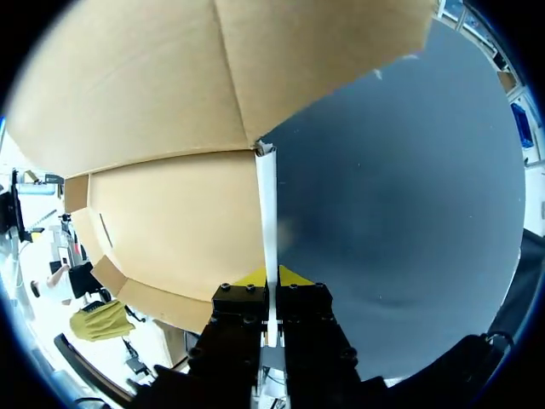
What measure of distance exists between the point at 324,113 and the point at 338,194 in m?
0.088

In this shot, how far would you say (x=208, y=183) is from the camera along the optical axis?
96mm

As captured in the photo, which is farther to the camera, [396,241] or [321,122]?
[321,122]

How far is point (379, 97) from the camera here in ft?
0.485

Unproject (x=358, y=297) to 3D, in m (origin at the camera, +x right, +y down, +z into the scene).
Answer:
(0.089, 0.099, 0.158)

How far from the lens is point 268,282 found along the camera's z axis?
92 millimetres

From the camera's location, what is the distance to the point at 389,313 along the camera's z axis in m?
0.144

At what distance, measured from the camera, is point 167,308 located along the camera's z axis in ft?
0.411

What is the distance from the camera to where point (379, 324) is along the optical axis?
14.7 cm

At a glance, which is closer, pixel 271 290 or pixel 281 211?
pixel 271 290

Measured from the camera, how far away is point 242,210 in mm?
100

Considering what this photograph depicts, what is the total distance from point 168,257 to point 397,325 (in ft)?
0.838

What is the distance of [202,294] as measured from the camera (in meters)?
0.135

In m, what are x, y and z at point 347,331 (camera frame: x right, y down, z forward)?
(0.085, 0.149, 0.159)

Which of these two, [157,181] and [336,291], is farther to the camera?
[336,291]

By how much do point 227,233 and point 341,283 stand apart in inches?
5.12

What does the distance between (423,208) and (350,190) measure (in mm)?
85
